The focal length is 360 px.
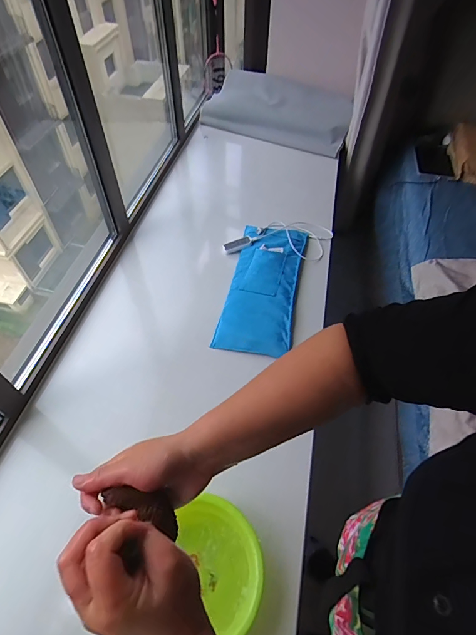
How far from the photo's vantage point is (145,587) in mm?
272

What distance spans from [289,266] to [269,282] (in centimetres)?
12.9

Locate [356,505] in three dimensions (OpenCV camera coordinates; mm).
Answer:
(413, 656, 1262)

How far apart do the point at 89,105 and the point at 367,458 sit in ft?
4.892

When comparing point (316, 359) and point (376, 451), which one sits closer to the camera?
point (316, 359)

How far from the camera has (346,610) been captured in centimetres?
49.4

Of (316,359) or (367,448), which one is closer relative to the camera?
(316,359)

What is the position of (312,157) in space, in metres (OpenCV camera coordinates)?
(0.437, -0.941, 2.125)

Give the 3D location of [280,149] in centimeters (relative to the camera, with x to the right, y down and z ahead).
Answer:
(25.9, -101.0, 217.7)

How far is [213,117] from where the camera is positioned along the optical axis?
7.575 feet

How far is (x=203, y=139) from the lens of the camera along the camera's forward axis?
7.482 feet

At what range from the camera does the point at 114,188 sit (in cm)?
139.3

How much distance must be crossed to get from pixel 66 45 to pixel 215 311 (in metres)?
1.538

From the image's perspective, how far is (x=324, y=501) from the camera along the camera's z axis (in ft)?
4.143

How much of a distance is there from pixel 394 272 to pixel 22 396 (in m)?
1.639

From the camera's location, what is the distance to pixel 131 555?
0.284 metres

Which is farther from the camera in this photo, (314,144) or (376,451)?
(314,144)

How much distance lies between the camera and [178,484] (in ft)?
1.230

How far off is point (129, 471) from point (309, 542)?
1.198 m

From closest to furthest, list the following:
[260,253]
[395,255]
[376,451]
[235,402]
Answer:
[235,402] < [376,451] < [260,253] < [395,255]

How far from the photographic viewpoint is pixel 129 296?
1.892 metres

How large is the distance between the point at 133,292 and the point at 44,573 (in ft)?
3.987

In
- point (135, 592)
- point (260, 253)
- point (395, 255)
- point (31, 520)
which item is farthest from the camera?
point (395, 255)
